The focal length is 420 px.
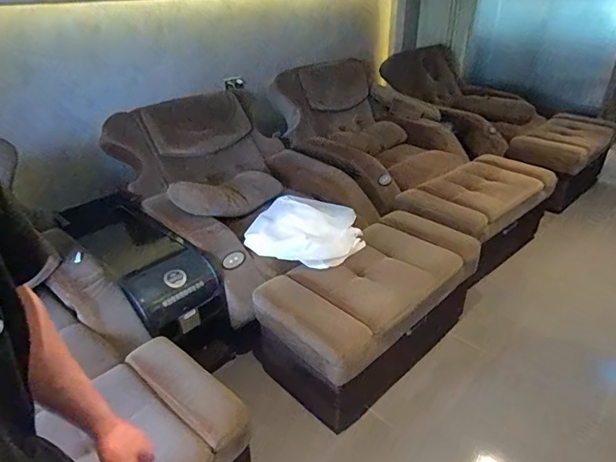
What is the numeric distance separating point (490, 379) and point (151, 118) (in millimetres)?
2038

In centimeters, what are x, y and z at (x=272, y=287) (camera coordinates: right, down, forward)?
(-13.4, 21.6, 160.1)

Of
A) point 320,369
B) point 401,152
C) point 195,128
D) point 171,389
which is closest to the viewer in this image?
point 171,389

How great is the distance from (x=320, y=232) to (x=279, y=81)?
1419 mm

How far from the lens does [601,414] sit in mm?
1627

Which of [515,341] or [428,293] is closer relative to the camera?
[428,293]

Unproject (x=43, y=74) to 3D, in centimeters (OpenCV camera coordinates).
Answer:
(-137.4, -81.5, 219.5)

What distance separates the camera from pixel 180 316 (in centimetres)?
152.5

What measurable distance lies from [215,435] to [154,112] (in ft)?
6.117

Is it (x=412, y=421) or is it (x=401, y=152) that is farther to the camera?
(x=401, y=152)

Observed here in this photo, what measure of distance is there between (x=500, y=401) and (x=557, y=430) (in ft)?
0.693

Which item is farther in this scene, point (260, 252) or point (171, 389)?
point (260, 252)

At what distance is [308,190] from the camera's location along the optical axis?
2162 mm

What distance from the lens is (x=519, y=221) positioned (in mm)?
2255

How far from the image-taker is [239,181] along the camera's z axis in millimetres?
2058

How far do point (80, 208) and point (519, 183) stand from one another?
2.296 m

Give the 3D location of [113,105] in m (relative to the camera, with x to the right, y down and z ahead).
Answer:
(-1.071, -0.690, 2.326)

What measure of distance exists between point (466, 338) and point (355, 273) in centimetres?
68.7

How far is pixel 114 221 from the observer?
7.052 feet

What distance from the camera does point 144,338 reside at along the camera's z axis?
1.430m

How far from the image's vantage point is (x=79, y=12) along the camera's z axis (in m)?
2.315

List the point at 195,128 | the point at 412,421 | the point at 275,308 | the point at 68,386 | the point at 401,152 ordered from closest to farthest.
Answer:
the point at 68,386, the point at 275,308, the point at 412,421, the point at 195,128, the point at 401,152

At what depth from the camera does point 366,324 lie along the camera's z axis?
4.648 feet
